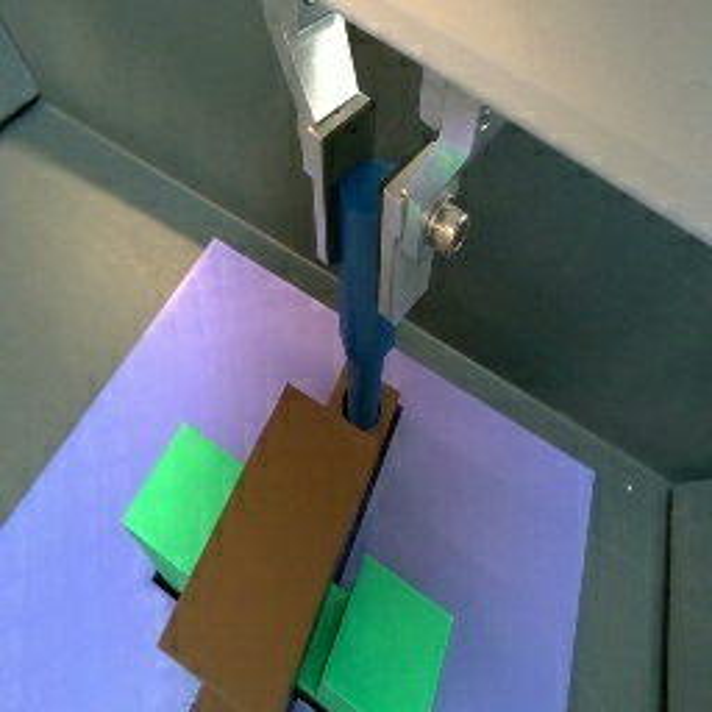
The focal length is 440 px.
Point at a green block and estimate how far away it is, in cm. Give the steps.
Location: (390, 641)
Opposite edges: (341, 631), (441, 664)
Size in the image = √((441 − 341)² + (664 − 631)²) = 105 px
Physical size ≈ 3.0 cm
Distance from the camera = focal length × physical size ÷ size in the image = 440 × 3.0 ÷ 105 = 12.6 cm
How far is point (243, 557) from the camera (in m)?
0.107
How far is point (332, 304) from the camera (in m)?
0.318
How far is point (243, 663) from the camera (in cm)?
9.7
